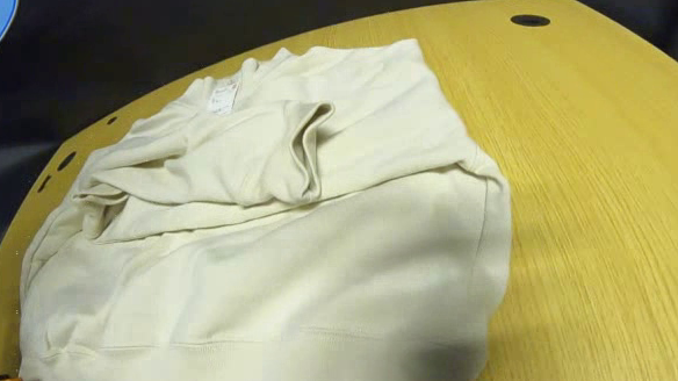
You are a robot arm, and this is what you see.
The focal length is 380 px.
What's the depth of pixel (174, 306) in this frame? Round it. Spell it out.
twenty-three centimetres
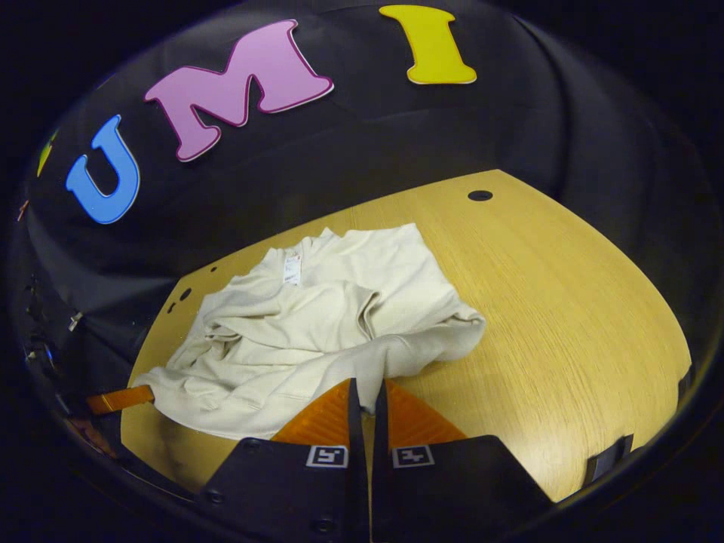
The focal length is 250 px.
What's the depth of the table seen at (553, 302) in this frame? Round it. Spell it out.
twenty-three centimetres
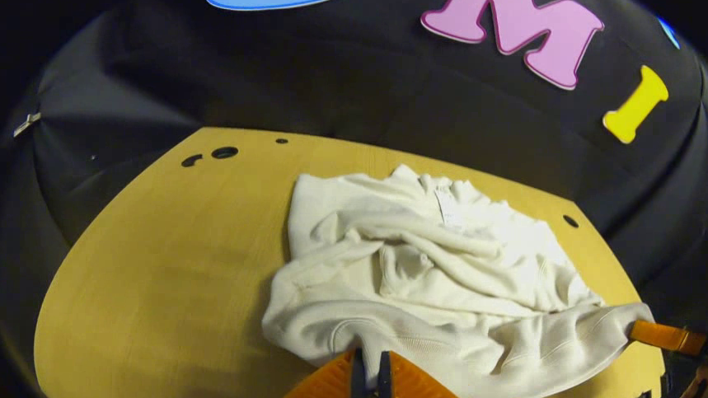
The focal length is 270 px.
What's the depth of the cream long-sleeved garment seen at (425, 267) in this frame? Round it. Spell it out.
twenty-seven centimetres
